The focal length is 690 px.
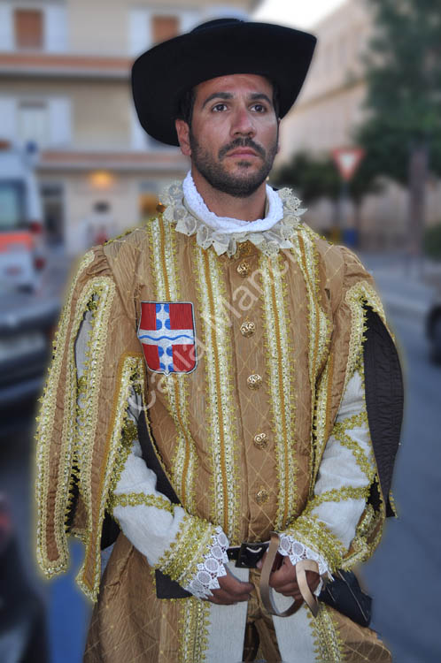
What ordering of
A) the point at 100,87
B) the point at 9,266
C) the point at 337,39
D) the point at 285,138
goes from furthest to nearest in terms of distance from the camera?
1. the point at 285,138
2. the point at 337,39
3. the point at 100,87
4. the point at 9,266

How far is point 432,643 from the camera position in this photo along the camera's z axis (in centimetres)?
319

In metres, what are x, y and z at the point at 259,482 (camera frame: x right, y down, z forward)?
(0.10, 0.39, 1.76)

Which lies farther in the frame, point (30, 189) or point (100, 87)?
point (100, 87)

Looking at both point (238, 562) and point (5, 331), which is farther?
point (5, 331)

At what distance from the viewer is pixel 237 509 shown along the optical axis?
1741 mm

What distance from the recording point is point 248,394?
176cm

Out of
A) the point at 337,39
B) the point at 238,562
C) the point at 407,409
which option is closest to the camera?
the point at 238,562

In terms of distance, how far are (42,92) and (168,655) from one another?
1064 inches

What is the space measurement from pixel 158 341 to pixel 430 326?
780 centimetres

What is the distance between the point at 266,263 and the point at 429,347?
8.55 m

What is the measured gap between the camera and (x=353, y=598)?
5.92 feet

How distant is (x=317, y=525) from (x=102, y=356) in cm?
69

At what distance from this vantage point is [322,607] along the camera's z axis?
1789 millimetres

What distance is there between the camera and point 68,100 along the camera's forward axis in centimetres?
2598

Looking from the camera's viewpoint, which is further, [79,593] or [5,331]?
[5,331]

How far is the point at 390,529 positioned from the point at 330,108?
40109mm

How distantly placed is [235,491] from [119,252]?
677 mm

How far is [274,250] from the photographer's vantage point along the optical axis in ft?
5.96

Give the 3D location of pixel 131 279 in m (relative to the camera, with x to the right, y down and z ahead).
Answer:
(-0.23, -0.13, 1.74)

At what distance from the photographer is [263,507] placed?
1760 millimetres

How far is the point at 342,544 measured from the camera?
1755 mm

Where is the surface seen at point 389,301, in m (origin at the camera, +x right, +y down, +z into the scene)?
(3.50, -0.63, 14.26)
